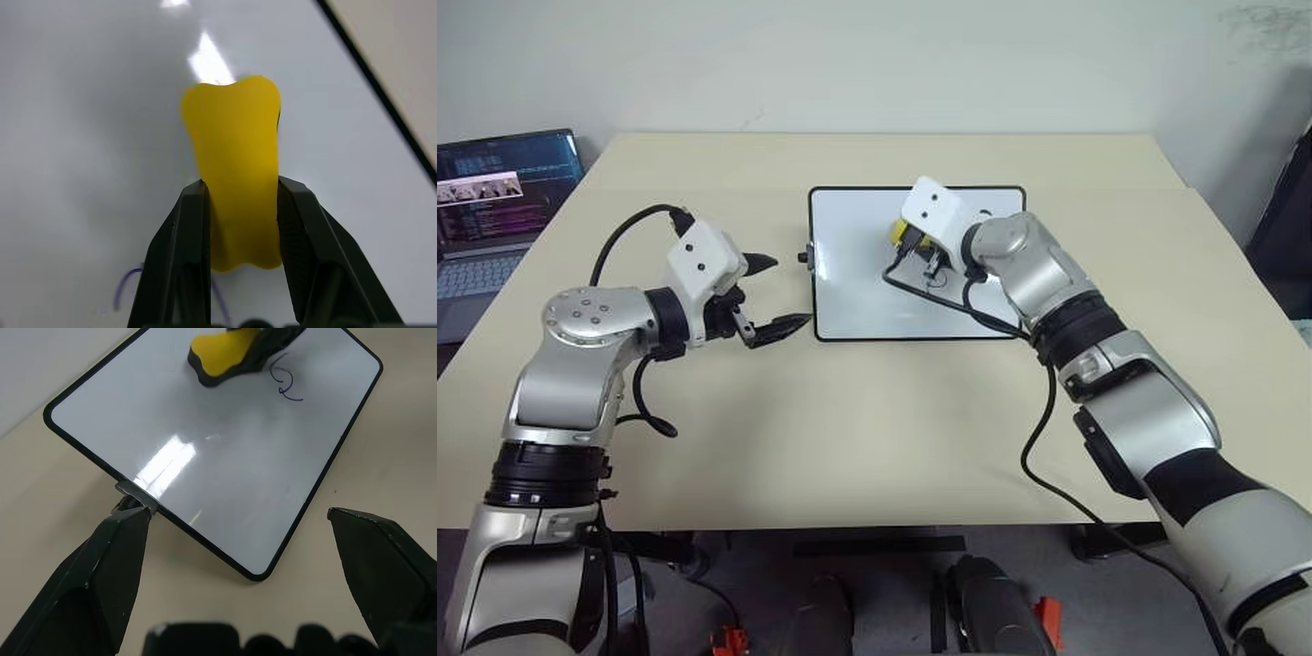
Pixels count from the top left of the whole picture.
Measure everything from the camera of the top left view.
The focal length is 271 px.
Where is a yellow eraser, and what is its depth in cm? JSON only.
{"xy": [235, 165], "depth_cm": 8.9}
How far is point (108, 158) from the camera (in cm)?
11.6
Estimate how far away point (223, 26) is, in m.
0.113
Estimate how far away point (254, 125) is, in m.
0.088
